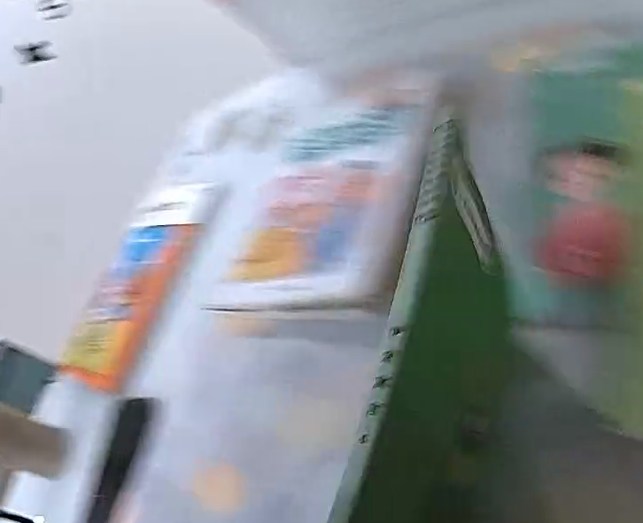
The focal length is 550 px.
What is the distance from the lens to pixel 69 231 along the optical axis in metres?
1.538

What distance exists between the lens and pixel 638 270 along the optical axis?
23.4 centimetres

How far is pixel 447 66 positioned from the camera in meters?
0.461

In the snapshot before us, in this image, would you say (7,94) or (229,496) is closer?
(229,496)

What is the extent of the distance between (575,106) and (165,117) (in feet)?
5.246

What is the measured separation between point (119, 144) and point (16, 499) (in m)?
1.260

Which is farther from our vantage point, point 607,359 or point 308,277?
point 308,277

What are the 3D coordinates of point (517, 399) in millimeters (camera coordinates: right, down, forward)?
(99, 62, 253)

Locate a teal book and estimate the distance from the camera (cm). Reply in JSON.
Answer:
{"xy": [579, 227], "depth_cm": 27.9}

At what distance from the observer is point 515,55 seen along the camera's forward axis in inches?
16.00

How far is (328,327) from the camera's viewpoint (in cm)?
37.4

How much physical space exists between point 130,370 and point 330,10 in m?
0.462

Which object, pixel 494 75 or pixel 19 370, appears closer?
pixel 494 75

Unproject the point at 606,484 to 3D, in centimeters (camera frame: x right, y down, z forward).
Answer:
(12.8, 8.4, 20.1)

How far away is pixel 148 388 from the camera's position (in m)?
0.511

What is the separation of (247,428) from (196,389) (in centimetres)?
8.6

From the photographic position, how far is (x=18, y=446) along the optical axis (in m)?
0.542

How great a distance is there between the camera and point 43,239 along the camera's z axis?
4.882 ft
